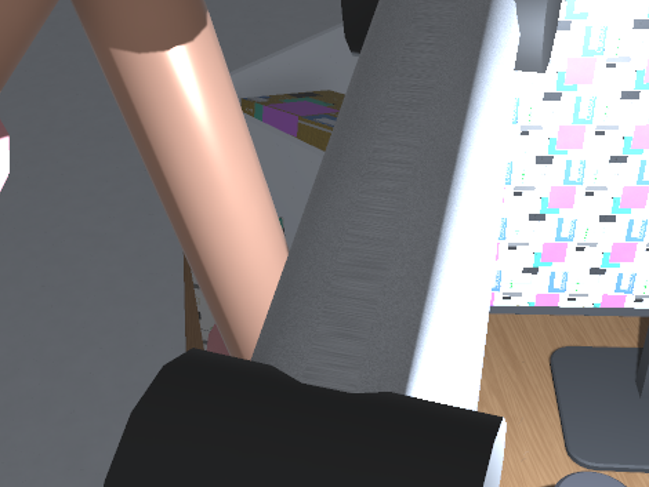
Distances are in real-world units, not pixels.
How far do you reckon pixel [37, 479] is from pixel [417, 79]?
About 188.2 centimeters apart.

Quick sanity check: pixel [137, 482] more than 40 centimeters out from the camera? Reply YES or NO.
NO

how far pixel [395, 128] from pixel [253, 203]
They're about 24.3 centimeters apart.

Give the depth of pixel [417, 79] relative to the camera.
It's 38.7 centimeters away.

